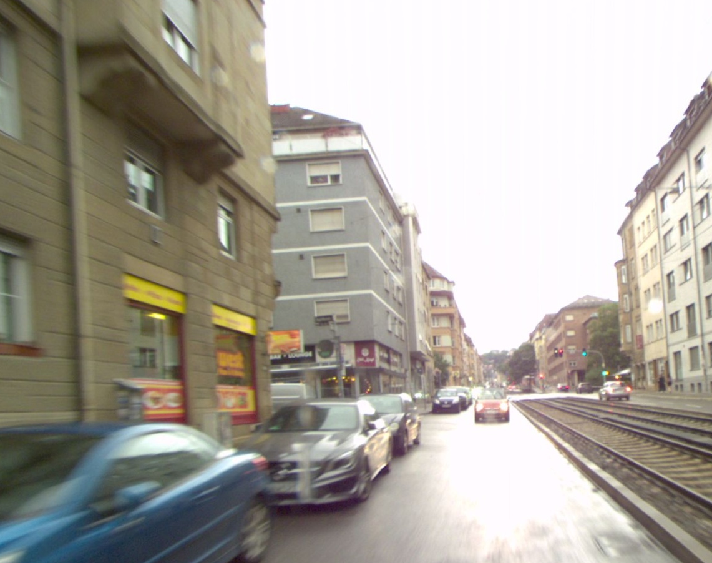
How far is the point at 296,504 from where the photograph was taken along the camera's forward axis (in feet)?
22.5

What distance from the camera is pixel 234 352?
1779 cm

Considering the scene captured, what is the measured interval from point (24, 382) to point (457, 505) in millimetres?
6559

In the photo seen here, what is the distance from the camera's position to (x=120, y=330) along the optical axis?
38.6 ft

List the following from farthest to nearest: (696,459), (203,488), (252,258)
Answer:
(252,258) > (696,459) > (203,488)

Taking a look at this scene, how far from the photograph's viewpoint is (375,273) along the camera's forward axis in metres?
35.9

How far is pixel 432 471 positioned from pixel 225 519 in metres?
6.94

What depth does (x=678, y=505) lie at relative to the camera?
6.19 m

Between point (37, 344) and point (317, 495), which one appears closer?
point (317, 495)

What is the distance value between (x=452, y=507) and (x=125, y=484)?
4.69 metres

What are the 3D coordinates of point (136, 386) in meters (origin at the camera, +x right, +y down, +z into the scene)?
(-4.12, 2.14, 12.31)

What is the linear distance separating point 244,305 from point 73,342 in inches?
276

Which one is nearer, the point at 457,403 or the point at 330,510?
the point at 330,510

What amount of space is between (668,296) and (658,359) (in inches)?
326

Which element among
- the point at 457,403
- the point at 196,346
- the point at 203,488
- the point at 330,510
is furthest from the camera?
the point at 457,403

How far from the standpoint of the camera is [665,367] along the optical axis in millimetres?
48498

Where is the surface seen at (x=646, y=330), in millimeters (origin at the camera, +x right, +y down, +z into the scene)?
(30122, 4544, 54093)

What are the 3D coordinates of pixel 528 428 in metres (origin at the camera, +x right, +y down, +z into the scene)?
(6.60, 5.48, 20.30)

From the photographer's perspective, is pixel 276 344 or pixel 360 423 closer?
pixel 360 423

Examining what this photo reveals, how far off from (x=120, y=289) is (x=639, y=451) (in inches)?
446

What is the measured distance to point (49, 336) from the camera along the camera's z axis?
1017cm

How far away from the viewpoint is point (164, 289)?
13573mm

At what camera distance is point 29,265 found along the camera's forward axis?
1018cm
